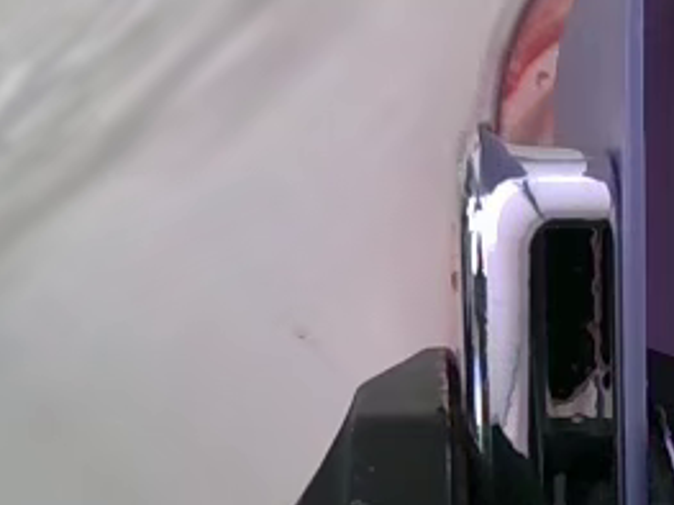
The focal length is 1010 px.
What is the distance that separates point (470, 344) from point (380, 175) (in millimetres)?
137

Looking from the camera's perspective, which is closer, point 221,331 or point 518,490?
point 518,490

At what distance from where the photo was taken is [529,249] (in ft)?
0.227

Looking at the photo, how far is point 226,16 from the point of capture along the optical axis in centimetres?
20.9

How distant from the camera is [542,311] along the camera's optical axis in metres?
0.069

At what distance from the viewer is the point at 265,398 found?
7.99 inches

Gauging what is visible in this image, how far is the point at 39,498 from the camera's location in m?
0.202

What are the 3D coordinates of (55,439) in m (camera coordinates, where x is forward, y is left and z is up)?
(0.203, 0.055, -0.037)

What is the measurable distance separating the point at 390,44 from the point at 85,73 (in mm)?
62

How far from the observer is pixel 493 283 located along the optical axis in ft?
0.227

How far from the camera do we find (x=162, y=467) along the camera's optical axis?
0.664 ft

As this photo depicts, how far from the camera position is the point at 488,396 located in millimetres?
70

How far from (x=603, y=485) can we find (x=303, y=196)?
14.1 cm

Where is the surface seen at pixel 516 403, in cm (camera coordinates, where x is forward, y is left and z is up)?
(6.9, -1.3, -1.1)

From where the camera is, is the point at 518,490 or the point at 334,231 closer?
the point at 518,490

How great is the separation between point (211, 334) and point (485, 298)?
0.140 meters

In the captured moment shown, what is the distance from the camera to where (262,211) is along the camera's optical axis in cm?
20.6

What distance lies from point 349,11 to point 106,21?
4.9 centimetres

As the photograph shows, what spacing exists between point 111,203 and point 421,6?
0.075 meters

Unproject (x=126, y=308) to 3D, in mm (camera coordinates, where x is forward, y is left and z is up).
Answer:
(205, 41, -11)
